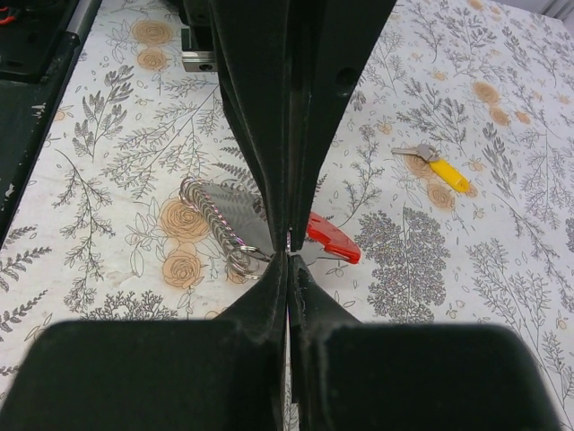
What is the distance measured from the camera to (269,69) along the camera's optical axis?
10.2 centimetres

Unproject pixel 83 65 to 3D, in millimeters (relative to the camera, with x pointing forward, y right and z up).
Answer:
(310, -184, 138)

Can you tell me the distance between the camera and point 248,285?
0.829 ft

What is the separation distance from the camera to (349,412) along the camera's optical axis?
0.096 feet

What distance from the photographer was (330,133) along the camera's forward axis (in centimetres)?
12.6

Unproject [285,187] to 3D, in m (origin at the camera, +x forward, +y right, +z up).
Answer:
(0.138, -0.002, 0.013)

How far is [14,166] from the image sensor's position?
0.251 meters

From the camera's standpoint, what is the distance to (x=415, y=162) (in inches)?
13.94

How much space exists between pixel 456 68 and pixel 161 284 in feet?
1.465

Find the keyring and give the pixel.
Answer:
[240, 261]

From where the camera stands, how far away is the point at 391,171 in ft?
1.117

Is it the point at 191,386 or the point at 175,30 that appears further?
the point at 175,30

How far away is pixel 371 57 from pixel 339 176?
0.193m

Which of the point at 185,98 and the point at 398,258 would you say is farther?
the point at 185,98

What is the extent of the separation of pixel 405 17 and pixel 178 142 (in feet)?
1.265

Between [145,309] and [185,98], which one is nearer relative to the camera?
[145,309]

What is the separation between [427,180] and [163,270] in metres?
0.256

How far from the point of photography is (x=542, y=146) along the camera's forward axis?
42.1cm
